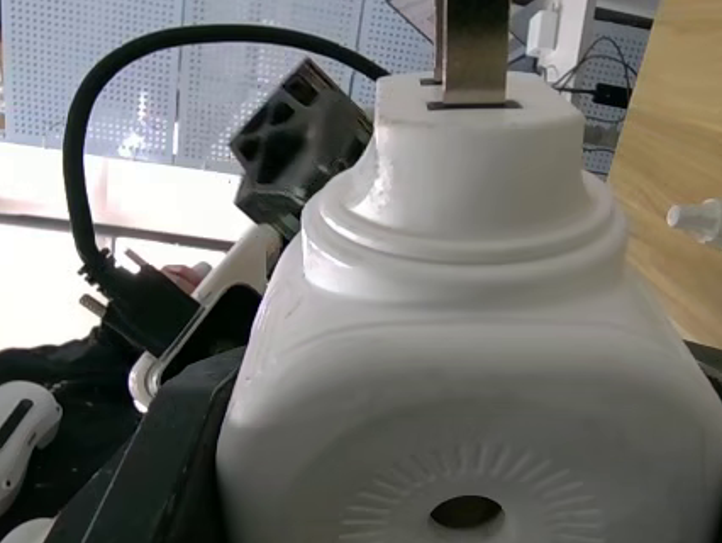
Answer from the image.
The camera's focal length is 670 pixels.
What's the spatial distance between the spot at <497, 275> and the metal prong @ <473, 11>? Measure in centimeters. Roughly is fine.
3 cm.

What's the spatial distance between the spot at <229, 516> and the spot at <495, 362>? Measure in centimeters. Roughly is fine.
3 cm.

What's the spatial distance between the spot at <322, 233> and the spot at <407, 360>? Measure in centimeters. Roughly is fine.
2 cm.

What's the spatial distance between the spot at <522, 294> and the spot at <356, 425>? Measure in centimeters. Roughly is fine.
2 cm.

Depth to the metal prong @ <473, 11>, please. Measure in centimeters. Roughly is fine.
7 cm.

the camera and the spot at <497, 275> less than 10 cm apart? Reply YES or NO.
YES.

